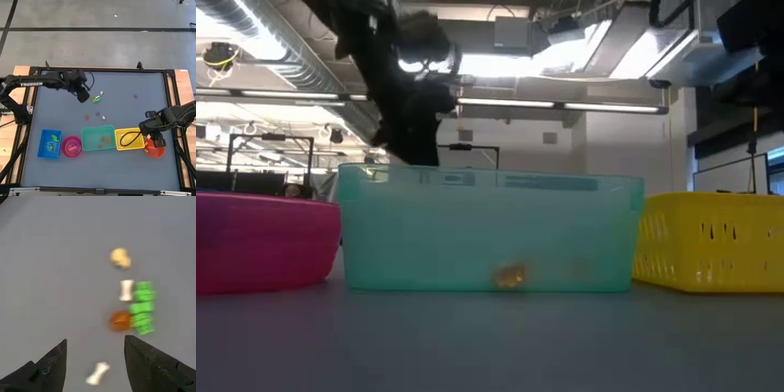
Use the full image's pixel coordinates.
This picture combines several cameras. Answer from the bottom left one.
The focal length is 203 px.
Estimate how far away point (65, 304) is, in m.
0.231
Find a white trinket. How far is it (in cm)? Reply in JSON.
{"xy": [98, 374], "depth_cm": 21.1}
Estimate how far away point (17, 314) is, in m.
0.229
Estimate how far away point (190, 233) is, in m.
0.247
